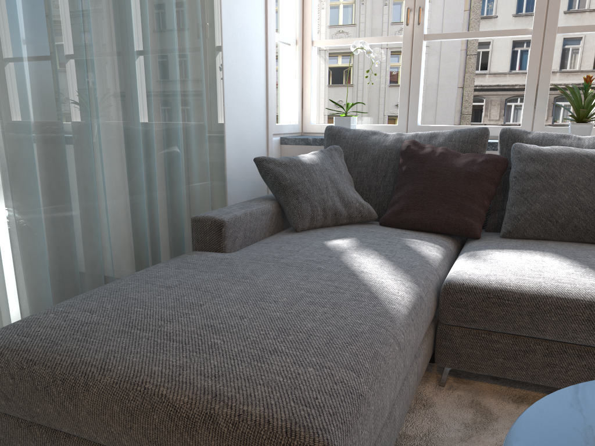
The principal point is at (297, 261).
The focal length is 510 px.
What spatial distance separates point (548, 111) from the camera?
167ft

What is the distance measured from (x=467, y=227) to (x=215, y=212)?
106cm

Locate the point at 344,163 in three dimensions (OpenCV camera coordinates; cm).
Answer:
(23, -49, 254)

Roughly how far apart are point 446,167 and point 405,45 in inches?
42.4

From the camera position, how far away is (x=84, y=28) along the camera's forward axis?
1.69 meters

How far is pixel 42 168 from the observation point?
160 cm

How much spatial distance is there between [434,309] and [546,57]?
181 centimetres

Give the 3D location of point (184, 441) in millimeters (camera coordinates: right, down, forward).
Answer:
(-210, 334, 956)

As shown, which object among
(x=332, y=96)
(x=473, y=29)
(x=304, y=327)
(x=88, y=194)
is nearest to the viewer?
(x=304, y=327)

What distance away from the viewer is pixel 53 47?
5.21 ft

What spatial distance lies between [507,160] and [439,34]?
1044mm

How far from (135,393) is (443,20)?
198 feet

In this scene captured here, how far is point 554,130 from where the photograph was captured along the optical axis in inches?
109

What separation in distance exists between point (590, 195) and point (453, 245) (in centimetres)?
56

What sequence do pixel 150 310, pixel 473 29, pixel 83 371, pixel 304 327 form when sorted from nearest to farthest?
pixel 83 371
pixel 304 327
pixel 150 310
pixel 473 29

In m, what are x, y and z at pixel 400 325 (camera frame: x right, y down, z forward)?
(0.27, 0.17, 1.33)

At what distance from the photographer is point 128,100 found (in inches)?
75.0

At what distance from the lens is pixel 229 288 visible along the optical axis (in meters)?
1.49

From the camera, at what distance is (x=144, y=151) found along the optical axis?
2.02 m

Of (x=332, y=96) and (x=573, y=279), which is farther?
(x=332, y=96)

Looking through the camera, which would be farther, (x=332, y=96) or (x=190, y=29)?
(x=332, y=96)

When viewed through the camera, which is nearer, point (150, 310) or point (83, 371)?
point (83, 371)

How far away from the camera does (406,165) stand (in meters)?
2.40
